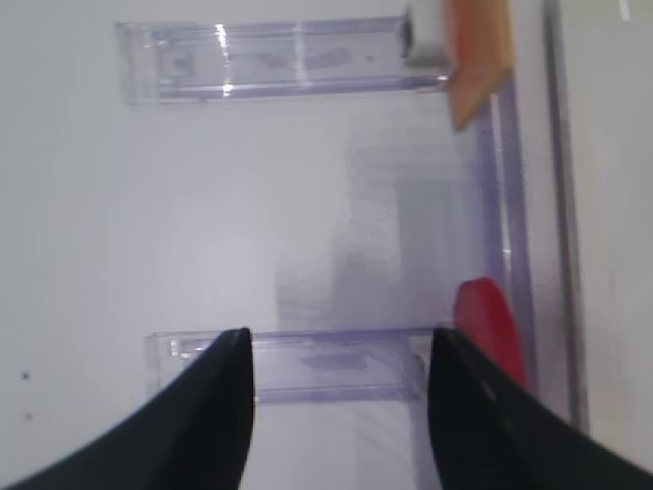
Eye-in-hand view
What is the depth value of the spot at pixel [32, 422] in mm? Use a full sentence.
The range from the camera to the spot at pixel [32, 422] is 273 mm.
Depth reading at the spot at pixel [152, 83] in mm? Use a full sentence.
The range from the camera to the spot at pixel [152, 83] is 266 mm.
In terms of distance from the camera, does the spot at pixel [500, 208] exceed the spot at pixel [582, 460]? (yes/no)
yes
How far off is the spot at pixel [640, 459] from whoever took this picture in mm? Use a full sentence.
The range from the camera to the spot at pixel [640, 459] is 265 mm.
how far the spot at pixel [640, 459] from the spot at pixel [32, 422]
I need it in mm. Use a full sentence.
As the crow flies, the spot at pixel [640, 459] to the spot at pixel [32, 422] is 294 mm.
